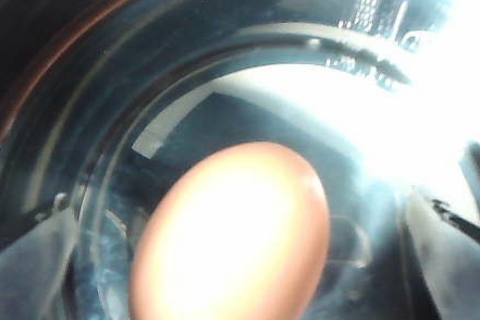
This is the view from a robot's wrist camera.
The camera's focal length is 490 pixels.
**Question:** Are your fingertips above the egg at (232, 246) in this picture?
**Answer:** Yes.

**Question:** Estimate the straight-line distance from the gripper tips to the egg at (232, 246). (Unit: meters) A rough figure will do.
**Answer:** 0.04 meters.

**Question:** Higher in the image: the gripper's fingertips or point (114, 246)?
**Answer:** The gripper's fingertips.

